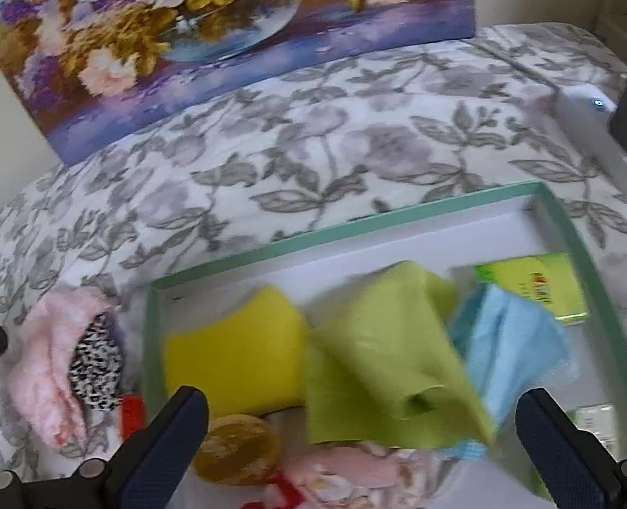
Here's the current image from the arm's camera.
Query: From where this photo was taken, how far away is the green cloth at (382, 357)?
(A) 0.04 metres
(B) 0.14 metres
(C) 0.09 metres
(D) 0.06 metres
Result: (B) 0.14 metres
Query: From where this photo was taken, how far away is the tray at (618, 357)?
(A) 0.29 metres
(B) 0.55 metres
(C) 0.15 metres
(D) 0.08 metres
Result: (C) 0.15 metres
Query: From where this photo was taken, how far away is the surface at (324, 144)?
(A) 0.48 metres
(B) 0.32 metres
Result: (B) 0.32 metres
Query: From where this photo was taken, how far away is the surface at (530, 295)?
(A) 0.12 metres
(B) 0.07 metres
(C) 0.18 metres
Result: (C) 0.18 metres
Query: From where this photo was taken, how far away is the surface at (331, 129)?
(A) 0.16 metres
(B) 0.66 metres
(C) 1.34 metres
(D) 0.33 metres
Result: (D) 0.33 metres
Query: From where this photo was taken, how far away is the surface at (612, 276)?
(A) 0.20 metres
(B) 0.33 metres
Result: (A) 0.20 metres
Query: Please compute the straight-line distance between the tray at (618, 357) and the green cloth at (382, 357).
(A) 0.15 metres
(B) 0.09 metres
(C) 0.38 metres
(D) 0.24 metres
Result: (A) 0.15 metres
